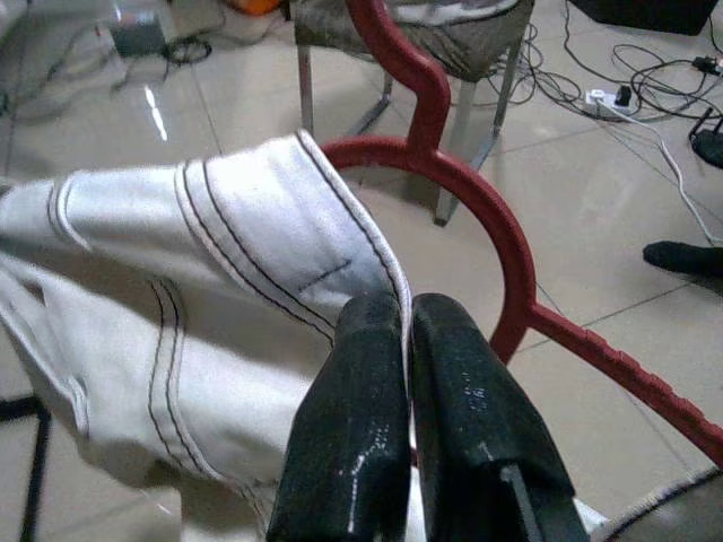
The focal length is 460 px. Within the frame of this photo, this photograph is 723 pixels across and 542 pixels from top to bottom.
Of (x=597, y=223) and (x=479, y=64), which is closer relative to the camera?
(x=479, y=64)

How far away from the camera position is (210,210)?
0.10 metres

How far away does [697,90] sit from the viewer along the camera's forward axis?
1.41m

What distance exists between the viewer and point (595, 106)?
131.8cm

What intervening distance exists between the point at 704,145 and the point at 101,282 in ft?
5.01

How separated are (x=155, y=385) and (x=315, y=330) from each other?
68 mm

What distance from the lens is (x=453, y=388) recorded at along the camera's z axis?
0.06 meters

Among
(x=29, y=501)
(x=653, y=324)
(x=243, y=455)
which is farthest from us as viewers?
(x=653, y=324)

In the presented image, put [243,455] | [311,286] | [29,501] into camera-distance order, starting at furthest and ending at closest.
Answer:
[29,501]
[243,455]
[311,286]

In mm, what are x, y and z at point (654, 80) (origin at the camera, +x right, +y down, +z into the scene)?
(932, -614, 1444)

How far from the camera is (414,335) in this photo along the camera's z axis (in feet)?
0.28

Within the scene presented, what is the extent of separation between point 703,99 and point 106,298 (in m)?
1.75

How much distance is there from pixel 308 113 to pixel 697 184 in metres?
1.00

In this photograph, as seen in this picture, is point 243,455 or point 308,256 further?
point 243,455

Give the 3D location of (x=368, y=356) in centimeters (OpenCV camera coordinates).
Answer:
(0.1, 1.2, 6.8)

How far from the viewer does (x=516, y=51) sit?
108.4cm

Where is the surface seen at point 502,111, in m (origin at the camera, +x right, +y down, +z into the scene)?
(0.376, -0.437, 1.229)

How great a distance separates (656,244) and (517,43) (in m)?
0.56

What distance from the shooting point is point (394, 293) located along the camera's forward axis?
9.1 cm

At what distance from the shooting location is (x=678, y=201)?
112.9cm

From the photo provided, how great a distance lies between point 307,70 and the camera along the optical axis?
0.96m

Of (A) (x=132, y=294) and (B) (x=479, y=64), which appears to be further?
(B) (x=479, y=64)
